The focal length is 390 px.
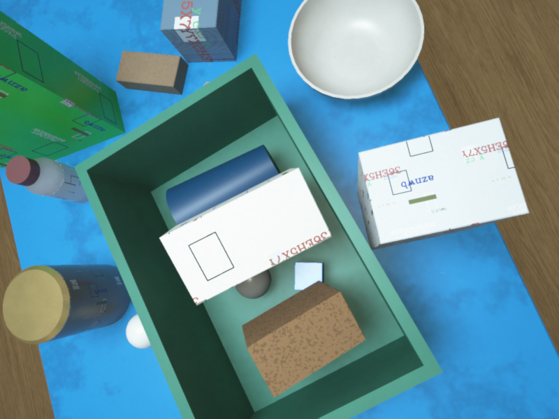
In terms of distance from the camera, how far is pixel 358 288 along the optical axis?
41.3 cm

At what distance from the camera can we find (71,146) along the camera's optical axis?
48.9 cm

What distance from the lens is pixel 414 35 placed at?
406 millimetres

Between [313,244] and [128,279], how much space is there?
16.4 centimetres

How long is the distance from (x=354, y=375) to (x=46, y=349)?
0.38 metres

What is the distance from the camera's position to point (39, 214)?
50.5cm

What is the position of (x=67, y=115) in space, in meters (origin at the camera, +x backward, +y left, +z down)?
(-0.420, 0.231, -0.102)

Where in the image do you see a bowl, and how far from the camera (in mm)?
[355, 45], 448 mm

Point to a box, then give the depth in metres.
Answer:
(246, 235), 0.321 metres

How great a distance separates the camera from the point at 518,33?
1315 millimetres

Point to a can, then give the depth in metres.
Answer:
(63, 301), 0.360 metres

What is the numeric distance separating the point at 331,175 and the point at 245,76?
0.492 feet

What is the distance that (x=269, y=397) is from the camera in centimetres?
41.7

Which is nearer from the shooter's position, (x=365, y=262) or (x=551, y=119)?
(x=365, y=262)

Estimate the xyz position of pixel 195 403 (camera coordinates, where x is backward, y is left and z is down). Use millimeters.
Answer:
(-324, 70, 164)

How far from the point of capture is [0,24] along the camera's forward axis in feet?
1.10

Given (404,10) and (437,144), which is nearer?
(437,144)

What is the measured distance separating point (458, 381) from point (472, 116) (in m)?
1.15

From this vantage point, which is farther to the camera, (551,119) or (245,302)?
(551,119)

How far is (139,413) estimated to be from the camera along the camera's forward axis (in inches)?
17.52
